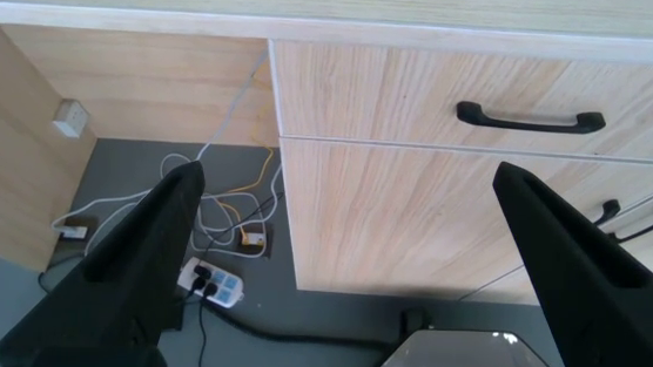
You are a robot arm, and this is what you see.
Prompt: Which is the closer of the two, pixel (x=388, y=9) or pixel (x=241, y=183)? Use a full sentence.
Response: For pixel (x=388, y=9) versus pixel (x=241, y=183), closer to the camera is pixel (x=388, y=9).

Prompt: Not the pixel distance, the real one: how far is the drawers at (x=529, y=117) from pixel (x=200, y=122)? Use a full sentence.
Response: The Euclidean distance from the drawers at (x=529, y=117) to pixel (x=200, y=122) measures 92.3 centimeters.

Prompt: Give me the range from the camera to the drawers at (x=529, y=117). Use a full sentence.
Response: In this image, the depth of the drawers at (x=529, y=117) is roughly 34.5 centimeters.

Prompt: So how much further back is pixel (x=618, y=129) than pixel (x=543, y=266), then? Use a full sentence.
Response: Subtracting the depth of pixel (x=543, y=266) from that of pixel (x=618, y=129) gives 25.2 centimeters.

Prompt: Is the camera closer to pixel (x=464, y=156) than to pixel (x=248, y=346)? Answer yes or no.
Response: yes

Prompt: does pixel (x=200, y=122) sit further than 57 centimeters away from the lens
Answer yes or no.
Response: yes

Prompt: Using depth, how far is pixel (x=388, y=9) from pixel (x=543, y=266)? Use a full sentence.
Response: Taking depth into account, pixel (x=388, y=9) and pixel (x=543, y=266) are 22.0 centimeters apart.

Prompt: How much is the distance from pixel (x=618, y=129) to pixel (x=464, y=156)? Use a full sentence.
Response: Taking depth into account, pixel (x=618, y=129) and pixel (x=464, y=156) are 13.4 centimeters apart.

